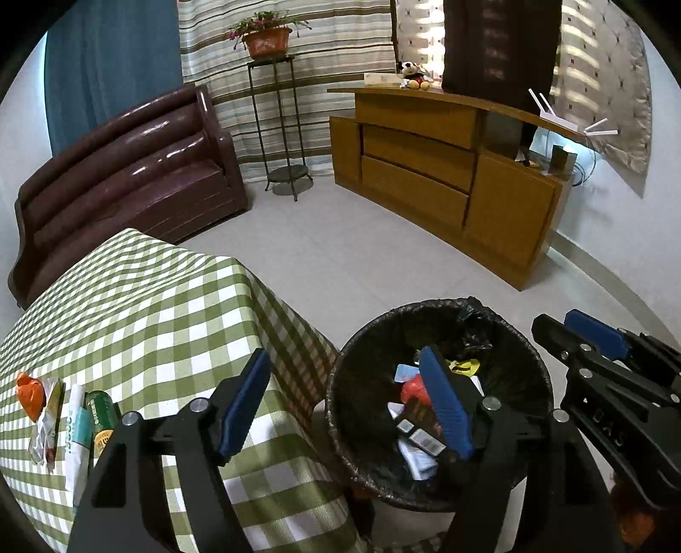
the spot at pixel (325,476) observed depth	4.3 inches
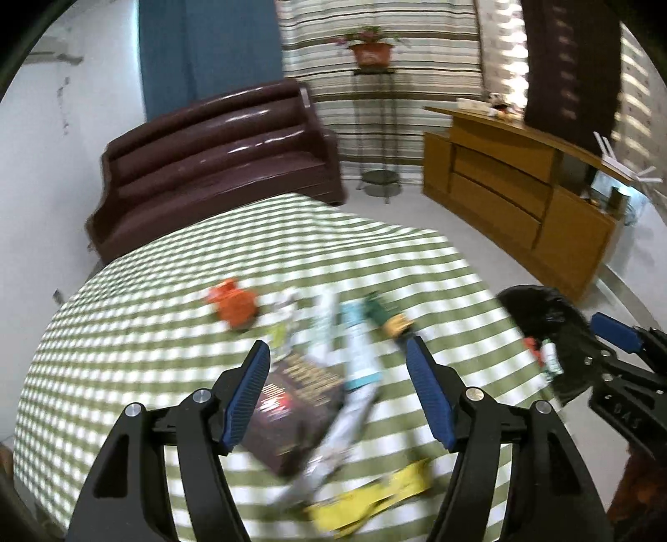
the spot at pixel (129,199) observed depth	56.8 inches
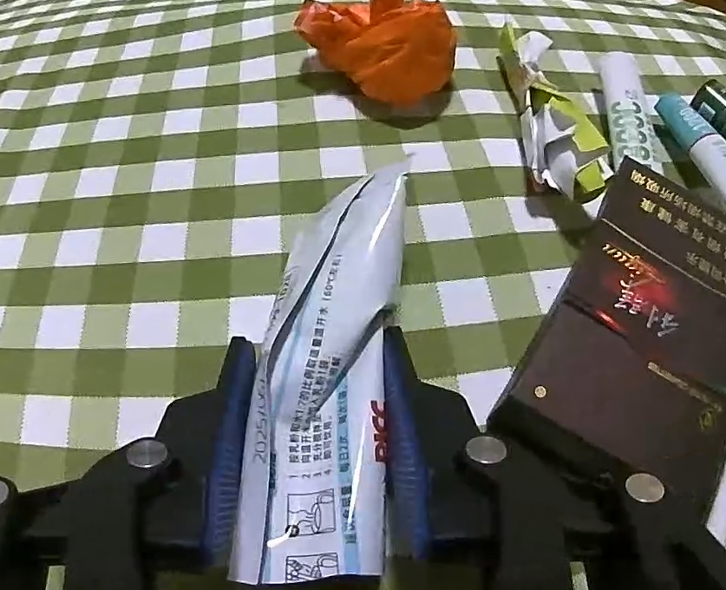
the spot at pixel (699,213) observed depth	5.3 inches
